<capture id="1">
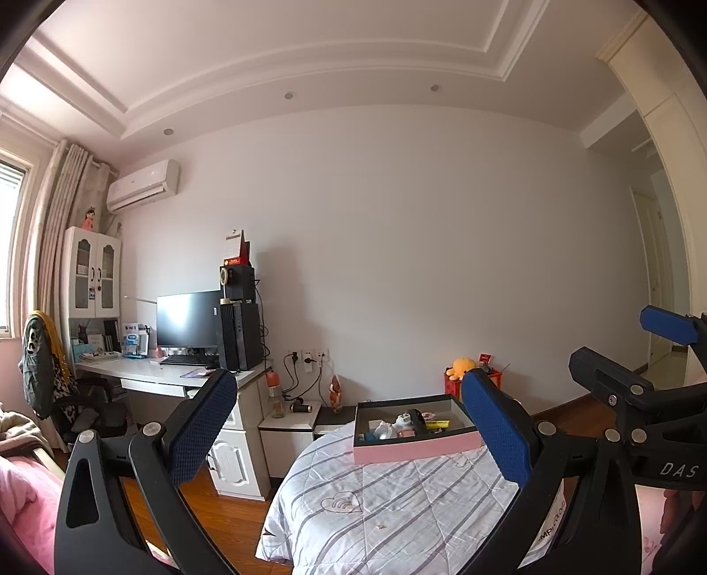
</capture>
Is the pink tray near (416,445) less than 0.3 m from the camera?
No
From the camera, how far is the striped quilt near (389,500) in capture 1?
0.35 m
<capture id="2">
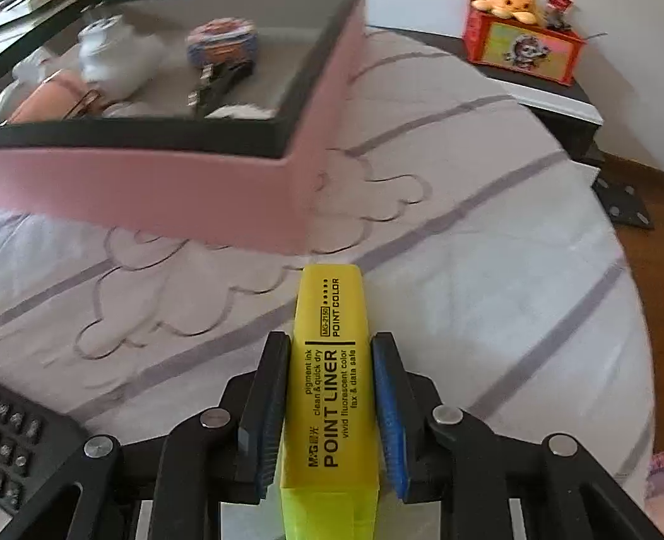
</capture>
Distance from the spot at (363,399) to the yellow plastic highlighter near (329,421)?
0.01 m
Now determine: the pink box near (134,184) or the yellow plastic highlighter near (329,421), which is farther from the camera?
The pink box
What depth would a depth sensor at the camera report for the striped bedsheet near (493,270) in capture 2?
0.14 m
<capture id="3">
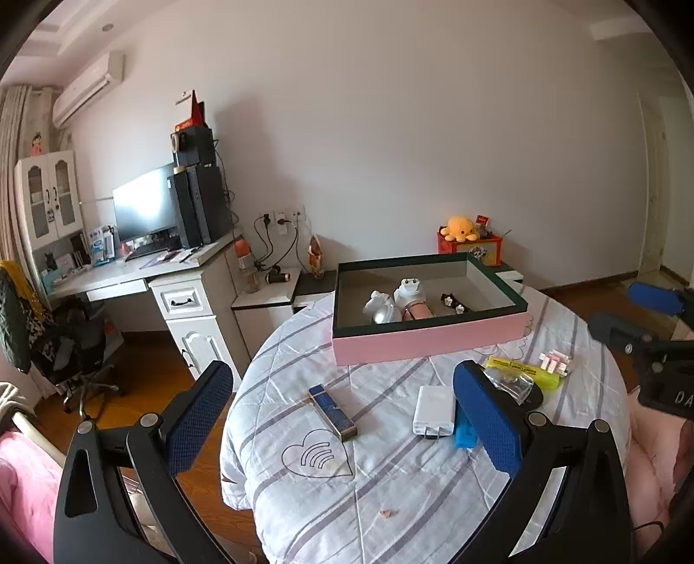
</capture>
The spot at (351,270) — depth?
0.53 m
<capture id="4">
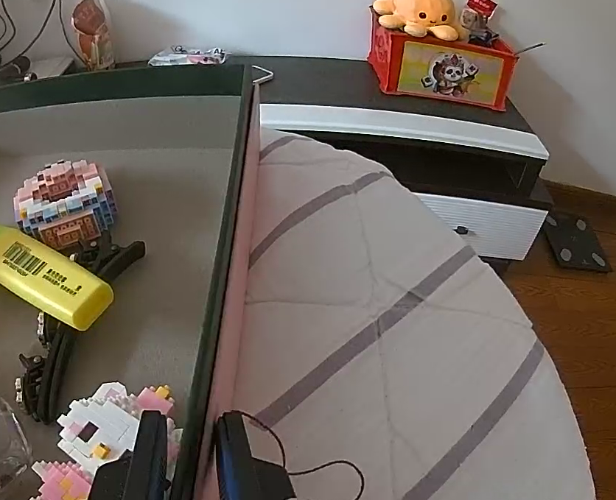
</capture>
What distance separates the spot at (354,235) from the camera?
0.22 m
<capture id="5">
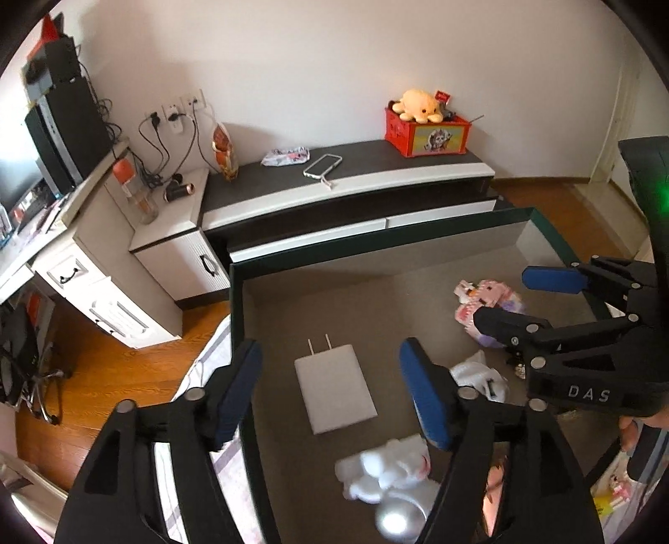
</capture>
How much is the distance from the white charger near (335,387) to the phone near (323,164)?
0.91 m
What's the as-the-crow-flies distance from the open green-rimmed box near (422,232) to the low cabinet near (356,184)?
0.70 m
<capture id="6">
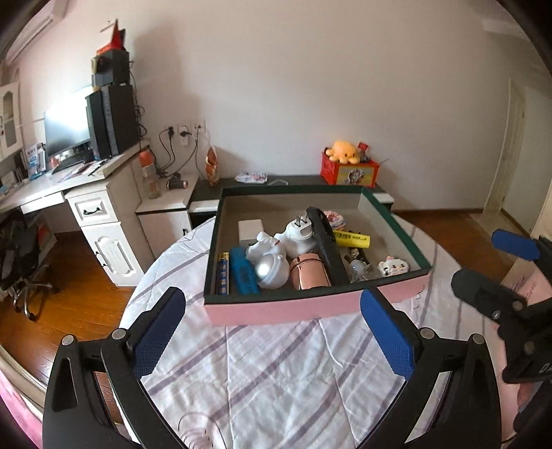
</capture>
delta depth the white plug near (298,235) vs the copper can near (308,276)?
0.05 m
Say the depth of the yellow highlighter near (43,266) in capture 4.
0.16 m
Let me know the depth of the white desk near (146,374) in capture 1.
1.20 m
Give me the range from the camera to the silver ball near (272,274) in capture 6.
0.24 m
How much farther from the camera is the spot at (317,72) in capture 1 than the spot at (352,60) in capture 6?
0.43 m
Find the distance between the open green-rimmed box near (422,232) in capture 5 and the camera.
0.18 m
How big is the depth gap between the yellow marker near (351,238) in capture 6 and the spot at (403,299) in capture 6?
0.07 m
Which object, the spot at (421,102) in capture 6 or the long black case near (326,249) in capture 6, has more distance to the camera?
The spot at (421,102) in capture 6
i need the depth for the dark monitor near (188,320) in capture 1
1.54 m
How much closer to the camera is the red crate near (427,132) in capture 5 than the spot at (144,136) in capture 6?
0.20 m
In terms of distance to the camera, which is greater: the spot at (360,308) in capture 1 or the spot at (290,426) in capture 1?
The spot at (360,308) in capture 1
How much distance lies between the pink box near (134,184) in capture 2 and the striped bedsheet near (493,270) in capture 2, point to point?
0.14 m
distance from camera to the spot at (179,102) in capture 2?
0.21 m
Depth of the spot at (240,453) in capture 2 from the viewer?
0.07 m
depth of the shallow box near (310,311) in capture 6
0.22 m
